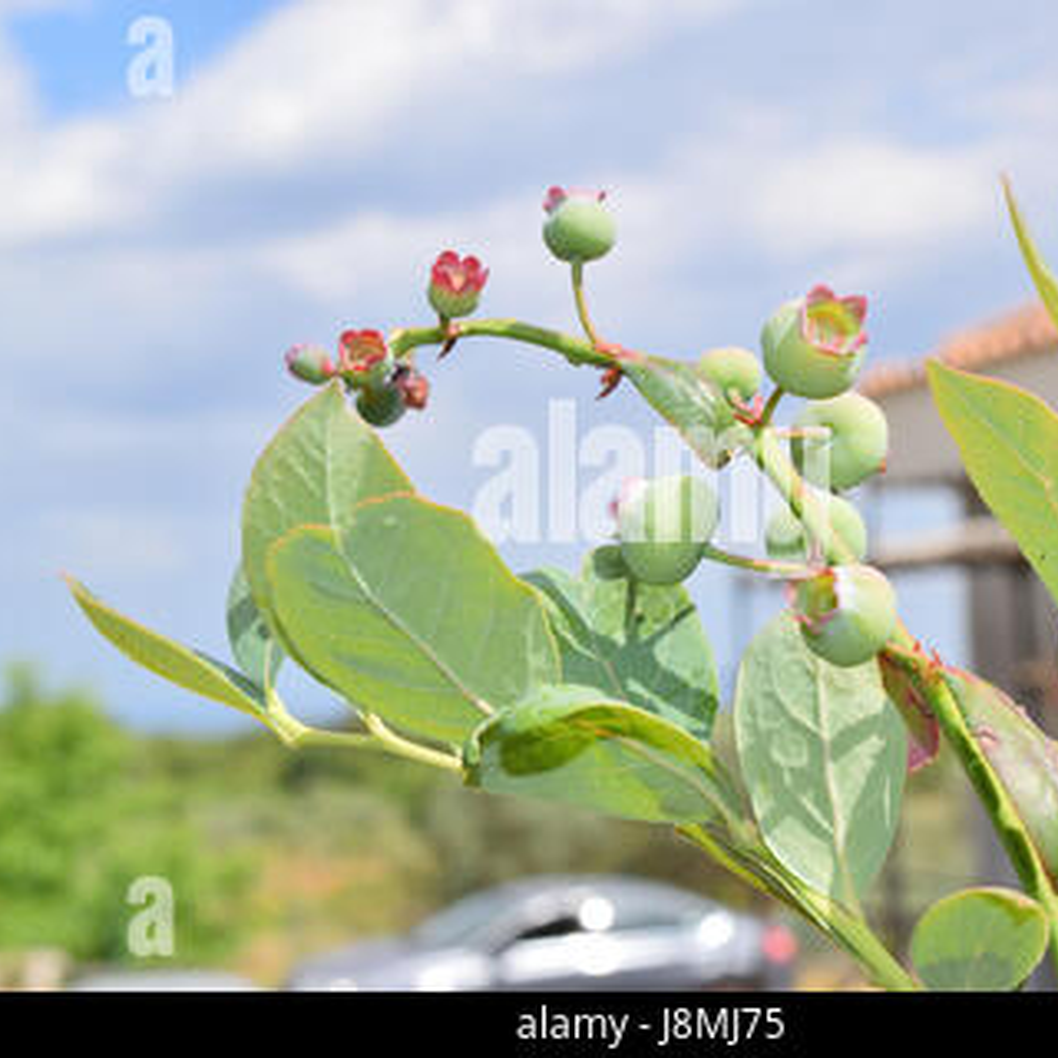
Prompt: Please report the distance between the lens and the blueberry plant. (in mm) Just the number.
Response: 248

Prompt: what depth is the green unripe blueberry at <814, 345> at
(in mm) Just the number.
Response: 261

Prompt: Give the depth of pixel <699, 398> relative to the camera. (in mm) Just the number.
Response: 259

Prompt: Please report the distance between the lens and pixel <639, 672>. (in mm) Just the number.
Response: 271

Prompt: camera to pixel <867, 699> distance pls
(in mm) Just the number.
Response: 263

Prompt: Give the depth of pixel <765, 748> relative to the camera. (in mm) Just the number.
Response: 260

